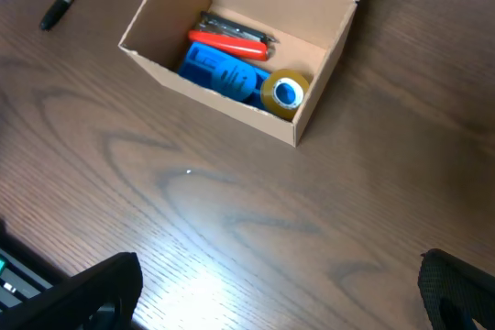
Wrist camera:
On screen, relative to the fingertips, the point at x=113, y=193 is higher.
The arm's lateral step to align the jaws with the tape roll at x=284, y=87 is 0.3 inches to the right.
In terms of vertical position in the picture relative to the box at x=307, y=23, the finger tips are further down.
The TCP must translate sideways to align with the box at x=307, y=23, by 1.3 inches to the right.
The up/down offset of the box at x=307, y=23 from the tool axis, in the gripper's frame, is 3.0 inches up.
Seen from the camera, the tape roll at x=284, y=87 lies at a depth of 13.3 inches.
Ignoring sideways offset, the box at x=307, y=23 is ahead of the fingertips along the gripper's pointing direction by 12.1 inches.
